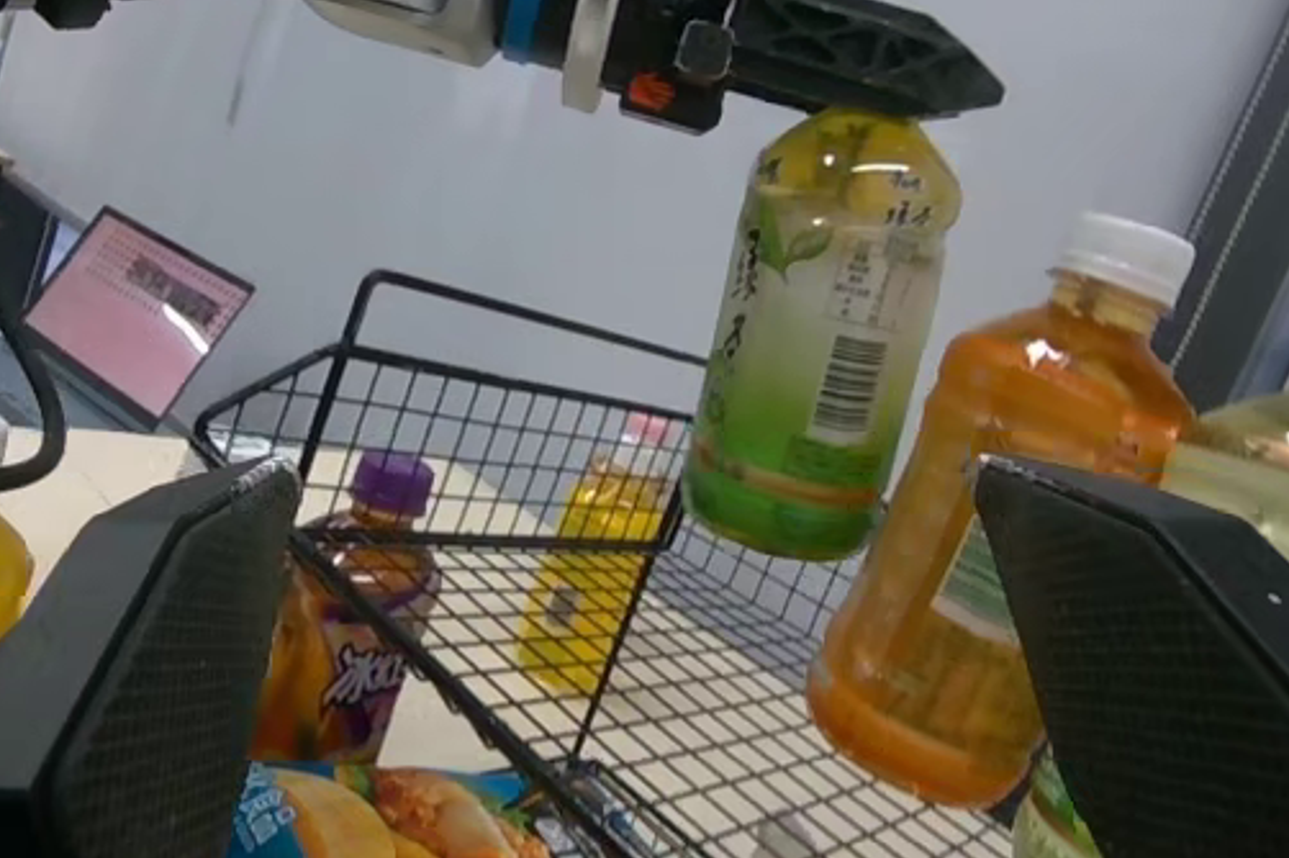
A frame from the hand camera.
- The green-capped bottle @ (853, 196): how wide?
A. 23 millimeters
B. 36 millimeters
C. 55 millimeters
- C
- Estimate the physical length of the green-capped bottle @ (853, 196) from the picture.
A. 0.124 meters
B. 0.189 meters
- A
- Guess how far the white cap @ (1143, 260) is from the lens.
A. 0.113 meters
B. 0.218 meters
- B
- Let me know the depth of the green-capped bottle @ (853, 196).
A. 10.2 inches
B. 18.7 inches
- A
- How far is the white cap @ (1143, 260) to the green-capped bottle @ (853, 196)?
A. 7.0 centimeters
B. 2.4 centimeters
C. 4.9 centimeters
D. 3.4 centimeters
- A
